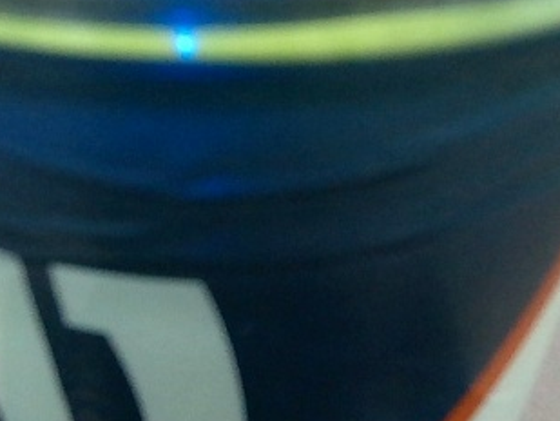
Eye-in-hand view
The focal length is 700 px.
How far is the can located at (265, 371) from me, looking through this camera? Give it in cm.

About 6.3 cm from the camera.

So how far away from us is the spot at (292, 405) in this picture? Give it in cm.

About 6.3 cm from the camera.

distance from camera to the spot at (115, 260)? Give it in cm.

Looks like 6.2 cm.

Not the pixel distance, the real one: how far is the spot at (115, 260) from the can located at (265, 371)? Give it in cm.

That's roughly 1.7 cm.

distance from camera to the spot at (410, 180)? Give it in cm.

I'd estimate 6.9 cm.

